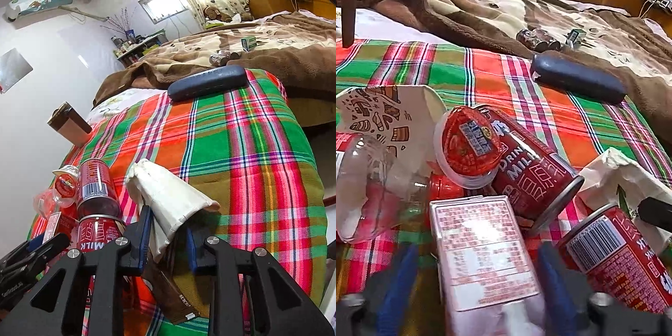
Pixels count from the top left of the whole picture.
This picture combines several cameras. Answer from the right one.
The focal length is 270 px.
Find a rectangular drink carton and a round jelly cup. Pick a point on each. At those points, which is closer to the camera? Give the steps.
Rectangular drink carton: at (488, 277), depth ≈ 9.5 cm
Round jelly cup: at (468, 146), depth ≈ 14.3 cm
Compare the depths: 9.5 < 14.3
Closer to the camera: rectangular drink carton
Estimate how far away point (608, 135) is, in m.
0.278
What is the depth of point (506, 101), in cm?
27.9
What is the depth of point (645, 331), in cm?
6.0
